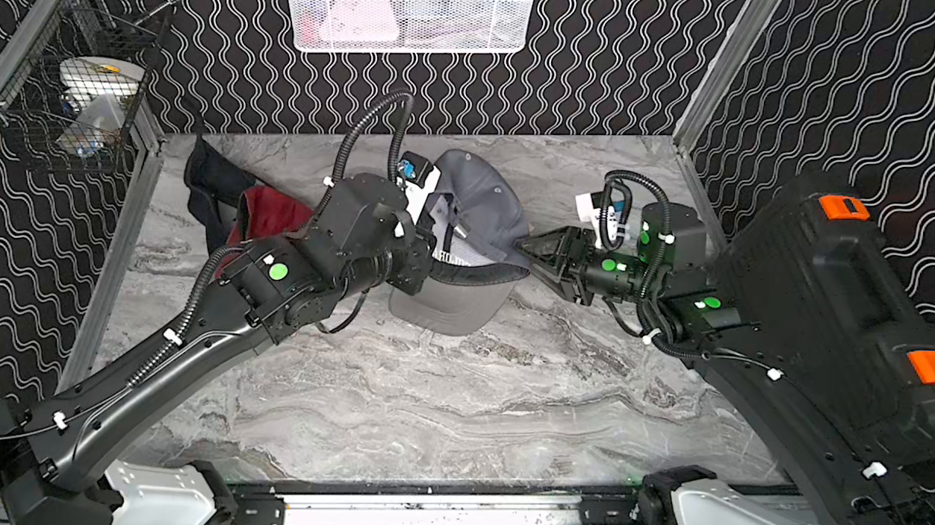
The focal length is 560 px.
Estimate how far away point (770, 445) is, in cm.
54.5
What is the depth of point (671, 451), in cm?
83.1
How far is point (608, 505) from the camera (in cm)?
77.4
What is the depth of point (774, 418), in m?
0.48
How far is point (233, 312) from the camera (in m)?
0.45
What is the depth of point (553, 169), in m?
1.18
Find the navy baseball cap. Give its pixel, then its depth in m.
(215, 182), 1.073 m
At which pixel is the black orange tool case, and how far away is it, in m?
(816, 262), 0.760 m
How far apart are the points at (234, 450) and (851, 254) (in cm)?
89.6
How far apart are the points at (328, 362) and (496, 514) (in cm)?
33.2
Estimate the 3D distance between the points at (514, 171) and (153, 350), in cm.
88.5
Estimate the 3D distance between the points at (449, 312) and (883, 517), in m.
0.46
